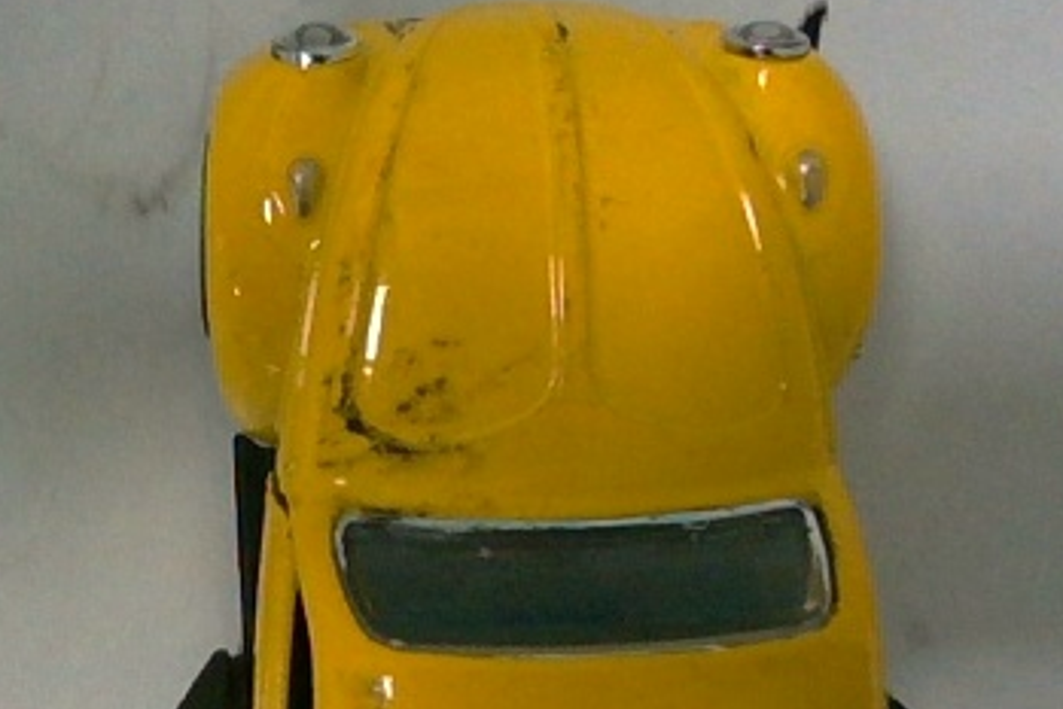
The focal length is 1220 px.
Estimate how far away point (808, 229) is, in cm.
8.4
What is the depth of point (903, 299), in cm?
11.1
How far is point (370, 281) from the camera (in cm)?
7.7
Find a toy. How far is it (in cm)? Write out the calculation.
Location: (540, 257)
Edges: (262, 571), (862, 560)
Span in the image = sqrt((862 - 262)**2 + (571 - 560)**2) = 600 px
Physical span ~ 3.8 cm
Distance from the camera = focal length * physical span / span in the image = 1220 * 3.8 / 600 = 7.7 cm
